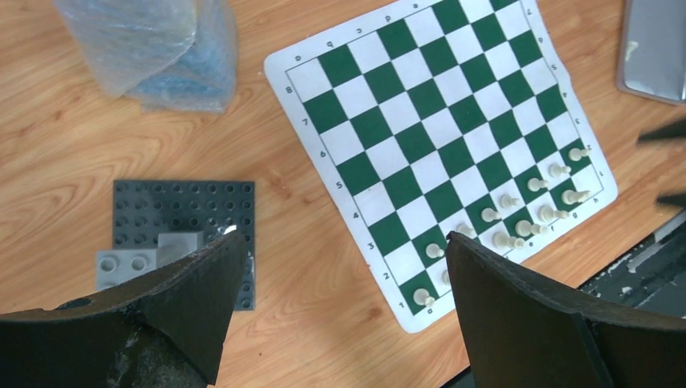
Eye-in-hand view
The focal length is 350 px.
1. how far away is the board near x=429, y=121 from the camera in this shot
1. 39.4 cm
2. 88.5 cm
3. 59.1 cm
1
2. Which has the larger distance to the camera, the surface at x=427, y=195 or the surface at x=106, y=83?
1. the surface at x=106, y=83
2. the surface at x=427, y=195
2
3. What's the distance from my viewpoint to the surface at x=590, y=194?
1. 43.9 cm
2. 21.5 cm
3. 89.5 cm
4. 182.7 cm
1
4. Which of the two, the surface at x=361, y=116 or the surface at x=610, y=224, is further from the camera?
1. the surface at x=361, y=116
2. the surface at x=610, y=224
2
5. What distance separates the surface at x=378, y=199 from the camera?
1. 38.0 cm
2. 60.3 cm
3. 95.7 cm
1
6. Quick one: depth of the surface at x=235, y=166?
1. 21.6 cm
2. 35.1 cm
2
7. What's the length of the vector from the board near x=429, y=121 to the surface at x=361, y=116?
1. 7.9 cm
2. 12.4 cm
1
